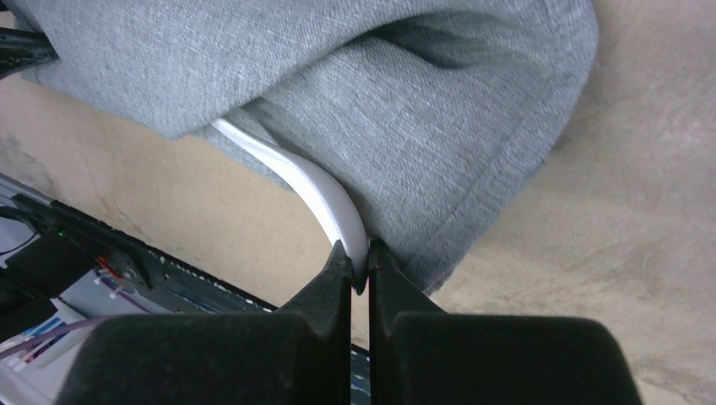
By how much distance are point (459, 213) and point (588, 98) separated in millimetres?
57

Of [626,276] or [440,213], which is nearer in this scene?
[440,213]

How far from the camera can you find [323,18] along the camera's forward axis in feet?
0.340

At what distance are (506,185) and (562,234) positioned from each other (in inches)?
2.55

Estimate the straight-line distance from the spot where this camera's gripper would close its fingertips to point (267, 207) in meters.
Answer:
0.110

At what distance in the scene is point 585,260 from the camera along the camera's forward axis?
0.160 metres

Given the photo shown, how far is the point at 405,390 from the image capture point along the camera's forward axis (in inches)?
1.28

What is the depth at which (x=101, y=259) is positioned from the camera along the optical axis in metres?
0.429

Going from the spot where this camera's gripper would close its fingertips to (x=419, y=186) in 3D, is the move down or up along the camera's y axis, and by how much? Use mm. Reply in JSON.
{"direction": "up", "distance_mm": 22}

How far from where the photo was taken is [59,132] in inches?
11.75

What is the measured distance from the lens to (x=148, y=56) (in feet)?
0.487

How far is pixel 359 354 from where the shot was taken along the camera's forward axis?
0.303ft

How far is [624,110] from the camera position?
117 mm

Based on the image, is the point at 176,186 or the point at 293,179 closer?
the point at 293,179

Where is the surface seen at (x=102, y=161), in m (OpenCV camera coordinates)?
(-0.216, -0.039, 0.299)

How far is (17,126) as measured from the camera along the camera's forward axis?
327 millimetres

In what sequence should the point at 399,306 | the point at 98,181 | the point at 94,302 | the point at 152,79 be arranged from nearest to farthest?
the point at 399,306 < the point at 152,79 < the point at 98,181 < the point at 94,302

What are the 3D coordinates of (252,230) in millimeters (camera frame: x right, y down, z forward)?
(-81, 16, 266)

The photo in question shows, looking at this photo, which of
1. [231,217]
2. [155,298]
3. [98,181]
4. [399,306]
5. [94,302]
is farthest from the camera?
[94,302]

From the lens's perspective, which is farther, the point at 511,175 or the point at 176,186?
the point at 176,186

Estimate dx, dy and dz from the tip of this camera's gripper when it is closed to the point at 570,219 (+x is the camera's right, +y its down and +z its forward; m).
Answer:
(0.086, -0.011, 0.001)

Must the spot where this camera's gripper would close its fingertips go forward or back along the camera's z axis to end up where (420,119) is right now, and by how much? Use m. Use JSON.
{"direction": "back", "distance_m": 0.038}

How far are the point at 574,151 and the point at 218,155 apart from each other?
0.627 feet

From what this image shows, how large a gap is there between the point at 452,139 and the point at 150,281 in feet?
1.426

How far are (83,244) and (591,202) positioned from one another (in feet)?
1.628

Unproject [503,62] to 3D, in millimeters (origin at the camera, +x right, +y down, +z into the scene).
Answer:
(42, -45, 111)

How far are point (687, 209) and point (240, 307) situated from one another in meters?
0.353
